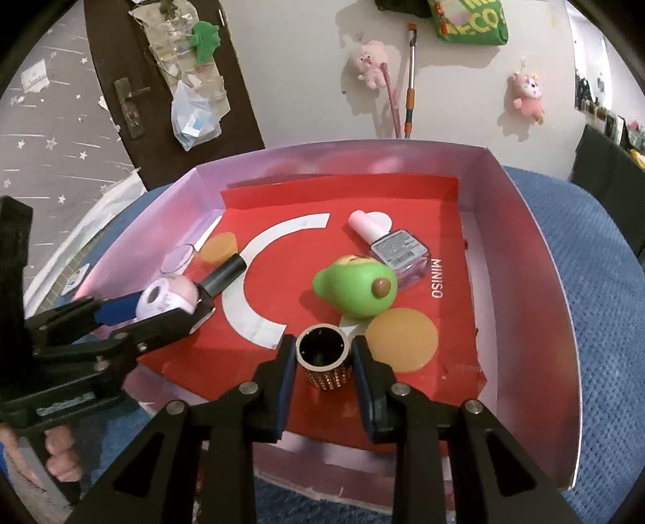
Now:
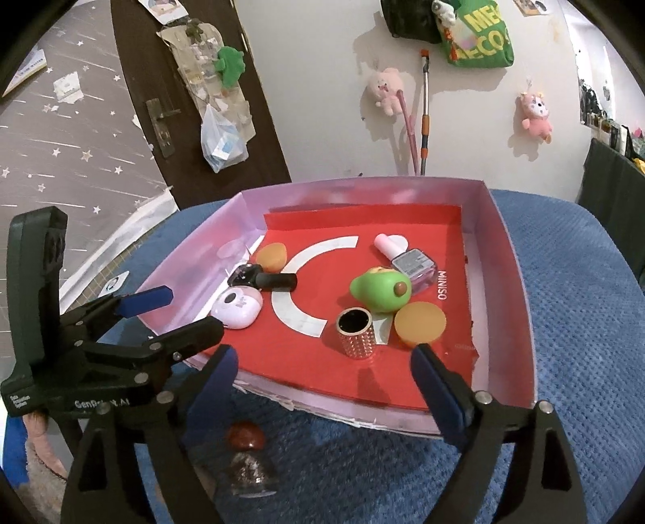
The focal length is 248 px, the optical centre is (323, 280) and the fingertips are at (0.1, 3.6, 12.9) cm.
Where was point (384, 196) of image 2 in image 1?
[363, 165]
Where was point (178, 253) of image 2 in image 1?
[122, 243]
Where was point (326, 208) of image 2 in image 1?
[292, 179]
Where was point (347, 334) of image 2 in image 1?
[312, 368]
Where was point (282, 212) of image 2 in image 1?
[241, 187]
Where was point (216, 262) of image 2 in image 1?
[168, 251]
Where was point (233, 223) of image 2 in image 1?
[188, 203]
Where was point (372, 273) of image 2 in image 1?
[343, 265]
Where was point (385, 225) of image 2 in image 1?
[364, 199]
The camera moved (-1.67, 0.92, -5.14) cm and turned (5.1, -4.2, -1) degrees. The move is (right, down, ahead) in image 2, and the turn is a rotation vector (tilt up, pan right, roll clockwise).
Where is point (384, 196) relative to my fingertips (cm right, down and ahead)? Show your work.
In image 1: (363, 165)
Lens distortion: small
With the camera's turn undone = (363, 165) rotated by (-5.1, 4.2, 1) degrees = (382, 190)
Shift in y = 190 - 196 = -6 px, too small to triangulate
Estimated depth ≈ 25.8 cm
Right of the camera ≈ 6.8 cm
Down from the camera ≈ -9.2 cm
Offset = (right, down, depth) - fingertips = (6.8, -9.2, 25.8) - (0.1, 3.6, 12.9) = (6.7, -12.8, 12.9) cm
If I closed now, would that point be between the fingertips? no
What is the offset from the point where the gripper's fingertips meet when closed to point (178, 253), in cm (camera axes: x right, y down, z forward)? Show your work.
In image 1: (122, 243)
Lens distortion: too large to triangulate
Estimated depth ≈ 24.7 cm
Right of the camera ≈ -16.5 cm
Down from the camera ≈ -3.0 cm
Offset = (right, down, depth) - fingertips = (-16.5, -3.0, 24.7) - (0.1, 3.6, 12.9) = (-16.6, -6.6, 11.8) cm
If I closed now, would that point be between the fingertips? no
